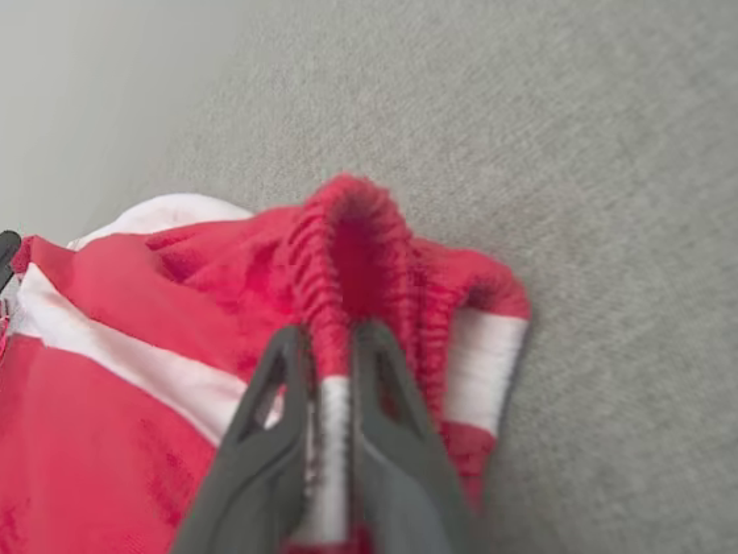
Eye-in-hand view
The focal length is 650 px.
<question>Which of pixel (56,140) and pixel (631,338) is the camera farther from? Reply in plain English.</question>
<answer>I'd go with pixel (56,140).</answer>
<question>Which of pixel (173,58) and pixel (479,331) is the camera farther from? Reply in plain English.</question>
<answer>I'd go with pixel (173,58).</answer>
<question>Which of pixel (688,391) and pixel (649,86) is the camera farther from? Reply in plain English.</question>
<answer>I'd go with pixel (649,86).</answer>
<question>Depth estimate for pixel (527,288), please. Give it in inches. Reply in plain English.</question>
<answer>I'd estimate 4.2 inches.</answer>
